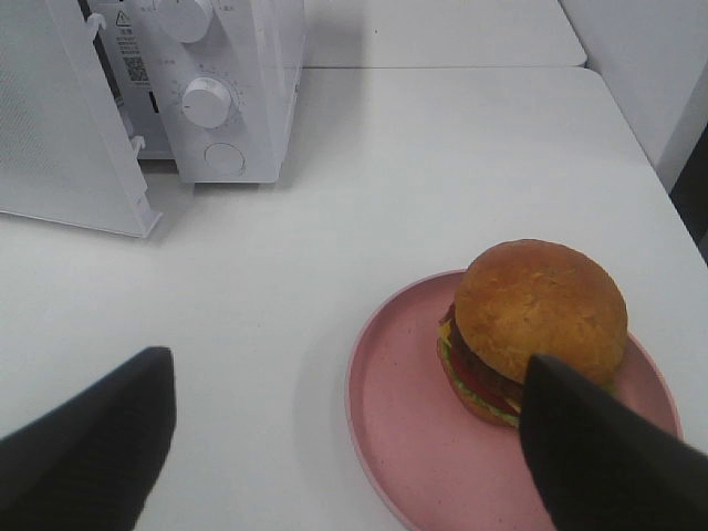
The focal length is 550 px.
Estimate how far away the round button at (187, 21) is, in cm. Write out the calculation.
Actual span ≈ 3.6 cm
Edge pixels: (159, 21), (210, 21)
Span in the image = 210 − 159 = 51 px
Depth = focal length × actual span ÷ span in the image = 550 × 3.6 ÷ 51 = 38.8 cm
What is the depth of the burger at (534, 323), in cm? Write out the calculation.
Actual span ≈ 11.3 cm
Edge pixels: (441, 361), (618, 290)
Span in the image = √((618 − 441)² + (361 − 290)²) = 191 px
Depth = focal length × actual span ÷ span in the image = 550 × 11.3 ÷ 191 = 32.5 cm
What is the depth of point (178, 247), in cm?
47.3
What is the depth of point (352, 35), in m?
0.72
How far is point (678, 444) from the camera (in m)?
0.08
